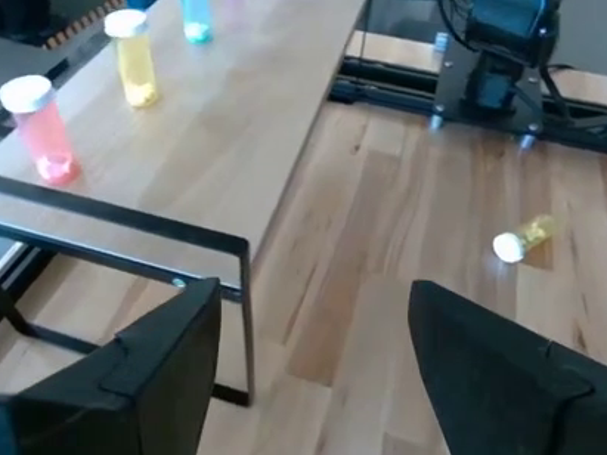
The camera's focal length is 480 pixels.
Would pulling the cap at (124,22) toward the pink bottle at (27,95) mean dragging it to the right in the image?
No.
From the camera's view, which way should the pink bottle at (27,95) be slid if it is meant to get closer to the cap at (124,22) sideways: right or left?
Right.
